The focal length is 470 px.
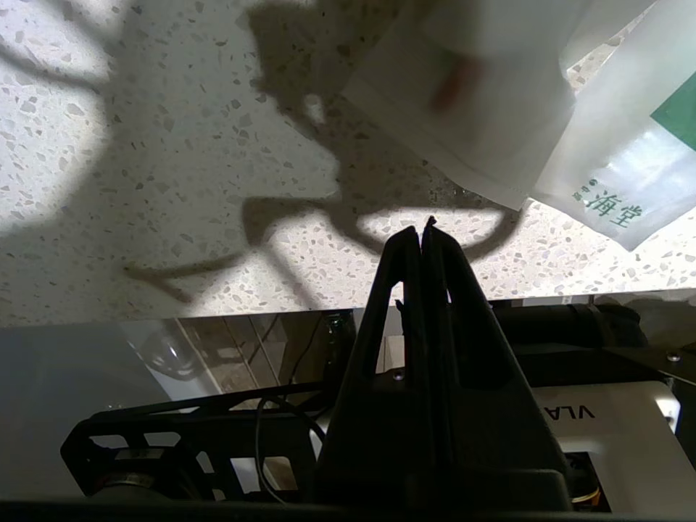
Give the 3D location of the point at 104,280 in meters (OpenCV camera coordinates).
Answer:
(-0.113, 0.009, 0.227)

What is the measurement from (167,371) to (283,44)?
63.6 cm

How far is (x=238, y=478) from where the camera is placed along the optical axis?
0.432m

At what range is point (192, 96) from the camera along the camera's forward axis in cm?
16.2

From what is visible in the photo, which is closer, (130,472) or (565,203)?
(565,203)

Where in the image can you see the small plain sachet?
(467, 101)

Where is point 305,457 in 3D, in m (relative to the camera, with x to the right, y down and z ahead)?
(-0.035, 0.164, 0.394)

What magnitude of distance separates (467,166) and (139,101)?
113mm

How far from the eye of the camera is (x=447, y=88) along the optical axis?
146mm

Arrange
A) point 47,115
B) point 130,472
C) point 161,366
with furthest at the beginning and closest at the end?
1. point 161,366
2. point 130,472
3. point 47,115

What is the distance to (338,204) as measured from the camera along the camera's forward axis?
18.6 centimetres

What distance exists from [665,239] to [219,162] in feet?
0.585

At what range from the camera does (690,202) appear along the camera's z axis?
143 mm

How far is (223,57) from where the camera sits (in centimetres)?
15.3

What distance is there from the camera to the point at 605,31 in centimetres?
13.2

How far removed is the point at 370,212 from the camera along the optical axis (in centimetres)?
18.7

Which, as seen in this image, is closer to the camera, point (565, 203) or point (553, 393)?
point (565, 203)

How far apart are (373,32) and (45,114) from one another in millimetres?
118
